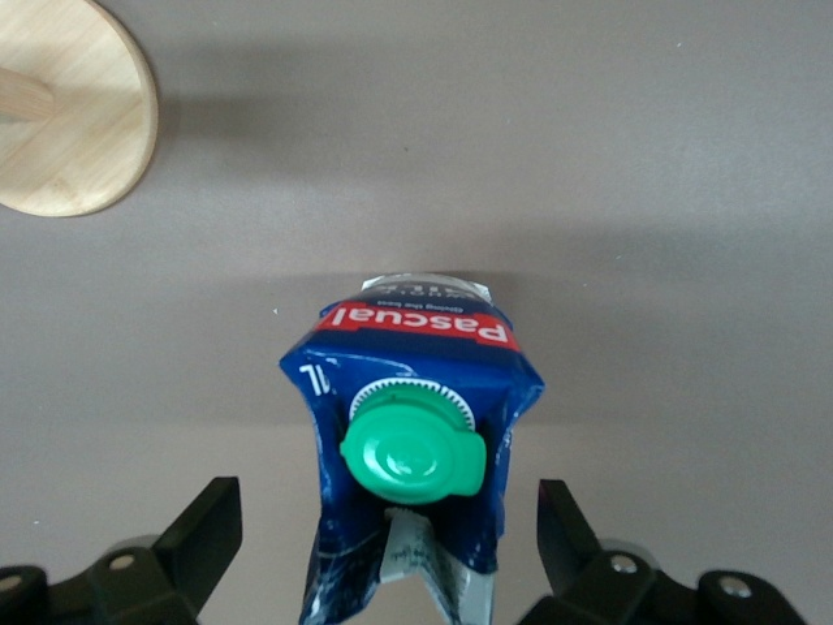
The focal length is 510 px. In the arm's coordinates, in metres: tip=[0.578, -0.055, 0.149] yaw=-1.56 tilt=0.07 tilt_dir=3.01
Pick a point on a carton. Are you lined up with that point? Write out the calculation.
Carton: at (410, 430)
Going straight down, the gripper lands at: (388, 508)
Gap right in the image: about 0.009 m
Gap up in the image: about 0.043 m
Image right, in the arm's axes = (cos(yaw), sin(yaw)) = (cos(-1.56), sin(-1.56)) = (0.011, -1.000)
Image up, in the arm's axes = (-sin(yaw), cos(yaw)) = (1.000, 0.011)
Move = gap right * image right + gap up * image up = 0.009 * (0.011, -1.000) + 0.043 * (1.000, 0.011) = (0.043, -0.009) m
Goal = tip + move = (0.578, -0.055) + (0.043, -0.009) = (0.621, -0.064) m
Distance to move = sqrt(0.043^2 + (-0.009)^2) = 0.044 m
Lined up (within 0.02 m)? 0.044 >= 0.02, so no
